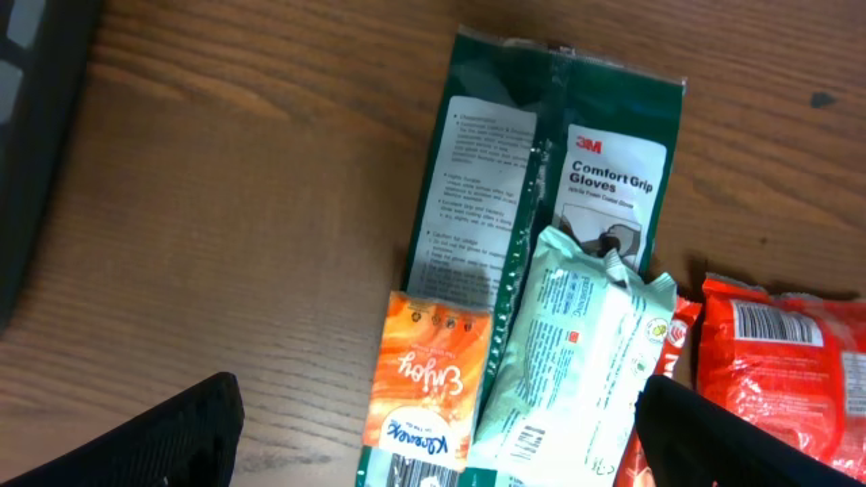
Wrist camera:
(1) Which half, top or bottom, does the pale green wipes packet at pixel column 593, row 317 occupy after the frame is given a three-quarter turn anticlockwise?
Solution: bottom
(2) If we want the orange tissue packet at pixel column 428, row 376 and the pale green wipes packet at pixel column 593, row 317 less likely to touch, which way should the orange tissue packet at pixel column 428, row 376 be nudged sideways in the picture, right or left?
Solution: left
